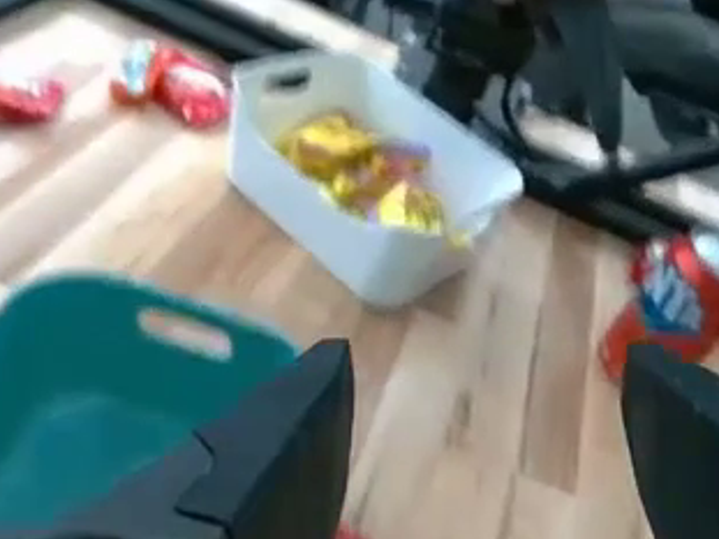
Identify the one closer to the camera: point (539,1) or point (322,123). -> point (539,1)
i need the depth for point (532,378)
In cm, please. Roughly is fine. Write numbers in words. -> fifty-two centimetres
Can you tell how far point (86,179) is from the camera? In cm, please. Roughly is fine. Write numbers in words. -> fifty-three centimetres
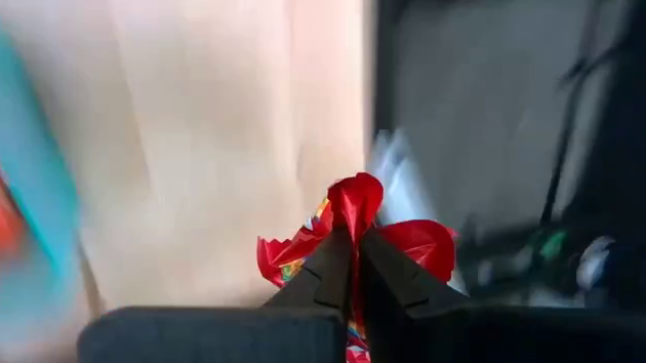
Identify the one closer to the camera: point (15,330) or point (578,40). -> point (15,330)
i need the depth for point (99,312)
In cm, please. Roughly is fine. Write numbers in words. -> twenty centimetres
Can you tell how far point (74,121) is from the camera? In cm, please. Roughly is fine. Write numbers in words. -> sixteen centimetres
